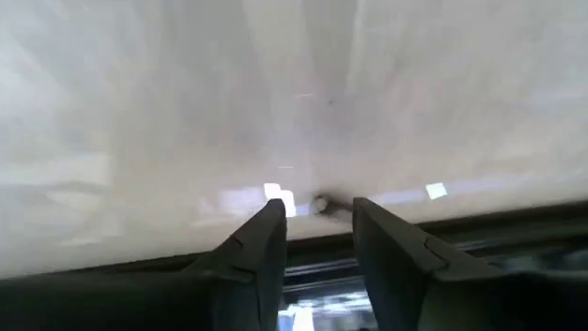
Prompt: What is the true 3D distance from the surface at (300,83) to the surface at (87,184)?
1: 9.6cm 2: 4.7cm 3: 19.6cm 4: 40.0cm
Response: 1

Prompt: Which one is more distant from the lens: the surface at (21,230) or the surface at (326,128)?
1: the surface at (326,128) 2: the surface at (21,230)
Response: 2

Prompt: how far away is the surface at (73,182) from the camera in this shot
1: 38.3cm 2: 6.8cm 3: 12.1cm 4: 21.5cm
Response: 3

